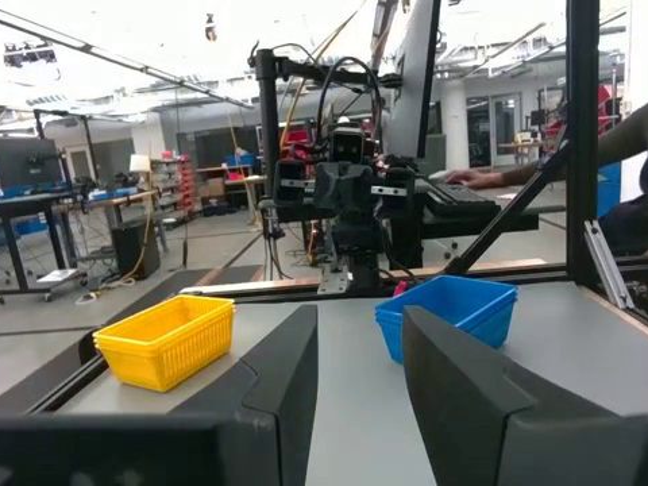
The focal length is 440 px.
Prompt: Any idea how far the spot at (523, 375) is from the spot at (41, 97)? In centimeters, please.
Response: 568.9cm

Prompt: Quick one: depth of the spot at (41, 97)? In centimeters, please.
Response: 461.1cm

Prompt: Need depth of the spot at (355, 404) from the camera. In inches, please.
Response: 16.0in

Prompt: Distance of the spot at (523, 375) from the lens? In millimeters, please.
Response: 68mm

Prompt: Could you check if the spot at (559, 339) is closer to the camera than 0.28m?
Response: no

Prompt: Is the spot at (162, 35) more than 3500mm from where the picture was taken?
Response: yes

